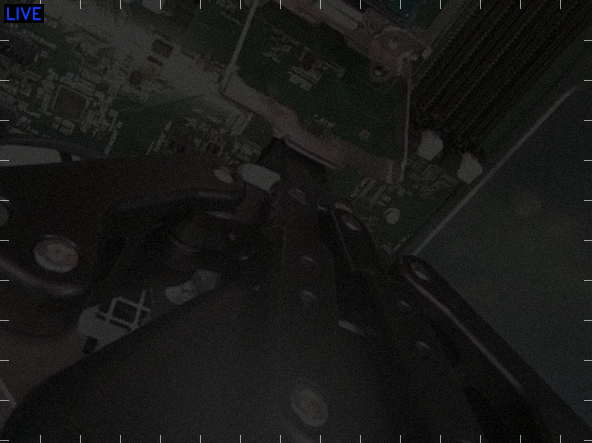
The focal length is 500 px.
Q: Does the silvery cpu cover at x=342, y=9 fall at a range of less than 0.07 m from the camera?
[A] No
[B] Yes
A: A
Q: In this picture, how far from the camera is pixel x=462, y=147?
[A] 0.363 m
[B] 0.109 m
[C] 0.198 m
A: C
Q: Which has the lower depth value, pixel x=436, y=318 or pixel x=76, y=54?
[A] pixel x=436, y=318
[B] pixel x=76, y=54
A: A
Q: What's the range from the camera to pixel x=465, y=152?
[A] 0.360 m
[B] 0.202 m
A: B
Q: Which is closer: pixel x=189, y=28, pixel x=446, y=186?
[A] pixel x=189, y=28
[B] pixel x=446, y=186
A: A
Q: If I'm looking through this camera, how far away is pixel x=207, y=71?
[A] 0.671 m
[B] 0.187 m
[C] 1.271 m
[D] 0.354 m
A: B
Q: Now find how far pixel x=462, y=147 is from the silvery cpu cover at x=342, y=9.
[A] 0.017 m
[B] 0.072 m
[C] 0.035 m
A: B
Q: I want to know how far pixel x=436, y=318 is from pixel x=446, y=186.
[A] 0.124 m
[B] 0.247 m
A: A
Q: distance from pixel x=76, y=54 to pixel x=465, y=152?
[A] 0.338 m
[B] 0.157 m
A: B
